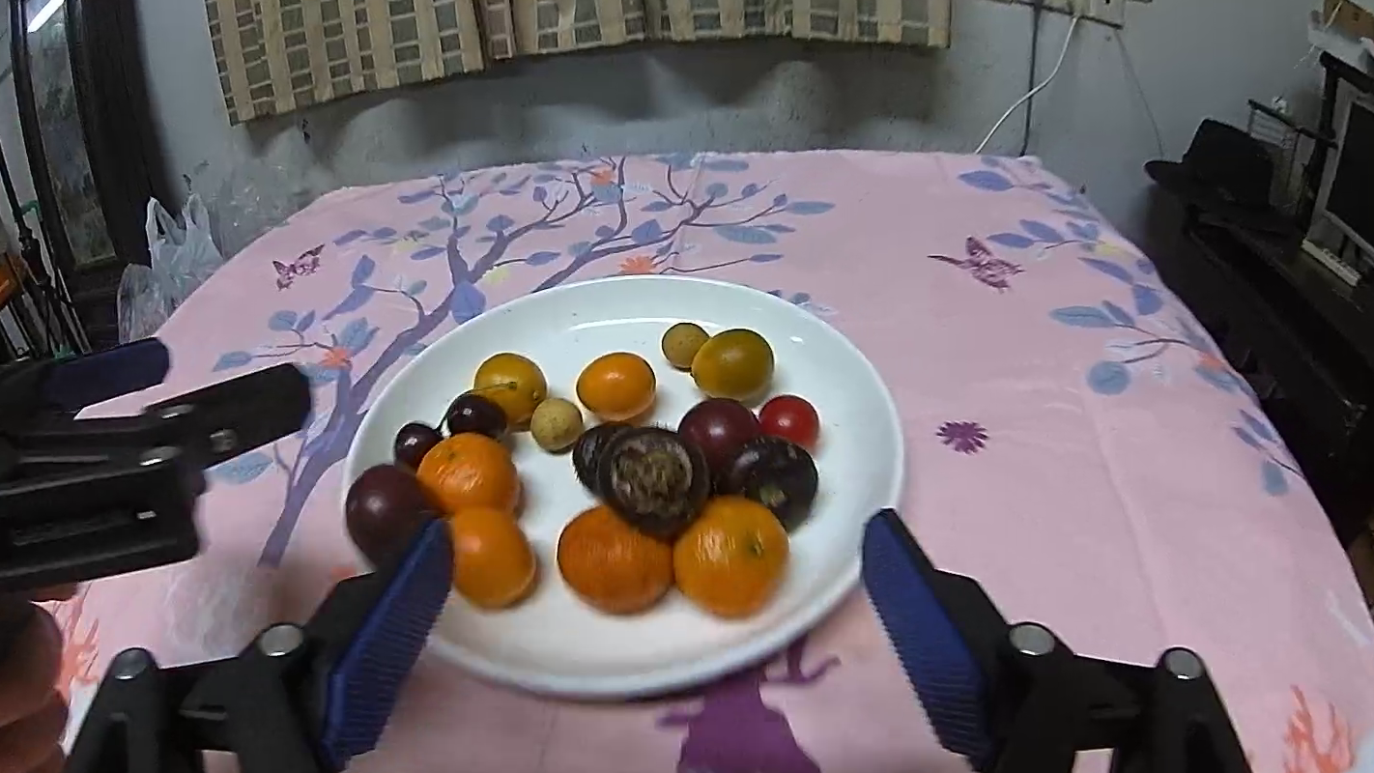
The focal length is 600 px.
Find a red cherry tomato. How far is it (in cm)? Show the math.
Pixel: (787, 415)
Edges: (763, 407), (819, 428)
Size in pixels = sqrt((819 - 763)**2 + (428 - 407)**2) = 60 px
Physical size ~ 2.7 cm
Depth = focal length * physical size / size in pixels = 600 * 2.7 / 60 = 27.0 cm
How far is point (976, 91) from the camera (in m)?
0.867
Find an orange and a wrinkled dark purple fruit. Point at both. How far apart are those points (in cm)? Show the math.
Orange: pixel (729, 558), depth ~ 18.8 cm
Wrinkled dark purple fruit: pixel (653, 475), depth ~ 19.5 cm
Difference in the image plane ~ 3.7 cm
Depth difference = 19.5 - 18.8 = 0.7 cm
Total distance = sqrt(difference in the image plane**2 + depth difference**2) = sqrt(3.7**2 + 0.7**2) = 3.8 cm
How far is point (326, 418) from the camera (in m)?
0.321
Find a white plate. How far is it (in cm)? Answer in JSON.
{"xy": [557, 645], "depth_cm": 19.9}
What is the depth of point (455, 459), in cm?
23.2
